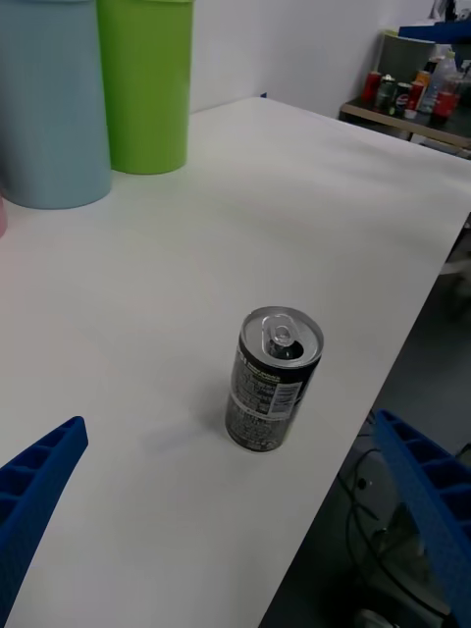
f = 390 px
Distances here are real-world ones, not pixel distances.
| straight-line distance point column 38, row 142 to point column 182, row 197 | 19.7 cm |
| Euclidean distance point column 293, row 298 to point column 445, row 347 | 140.0 cm |
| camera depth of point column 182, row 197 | 57.1 cm |
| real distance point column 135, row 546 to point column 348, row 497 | 94.4 cm |
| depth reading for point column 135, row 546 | 23.4 cm |
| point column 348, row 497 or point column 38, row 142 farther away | point column 348, row 497 |
